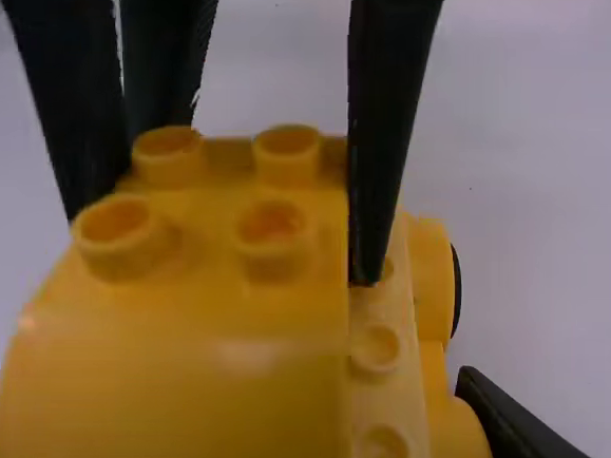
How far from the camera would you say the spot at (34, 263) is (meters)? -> 0.139 meters
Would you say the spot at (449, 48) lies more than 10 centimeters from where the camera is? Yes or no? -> yes
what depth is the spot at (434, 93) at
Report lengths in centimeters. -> 19.9 centimeters
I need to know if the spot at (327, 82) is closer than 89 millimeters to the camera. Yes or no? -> no
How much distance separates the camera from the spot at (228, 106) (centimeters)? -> 20.0 centimeters
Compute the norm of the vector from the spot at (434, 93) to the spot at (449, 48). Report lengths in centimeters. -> 5.2 centimeters
